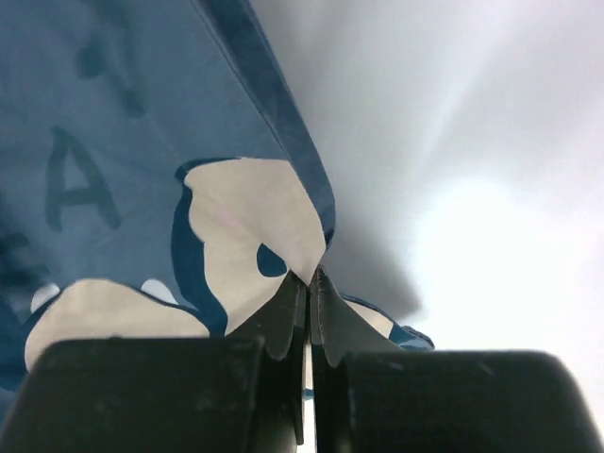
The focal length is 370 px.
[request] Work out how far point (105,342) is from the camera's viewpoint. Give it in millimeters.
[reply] about 35 mm
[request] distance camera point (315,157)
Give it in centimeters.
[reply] about 17.3 cm
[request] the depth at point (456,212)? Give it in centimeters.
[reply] about 19.6 cm
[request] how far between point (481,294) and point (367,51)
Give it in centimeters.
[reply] about 14.7 cm
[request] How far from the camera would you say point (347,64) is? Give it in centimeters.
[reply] about 17.3 cm
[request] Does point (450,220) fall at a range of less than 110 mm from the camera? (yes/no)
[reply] no
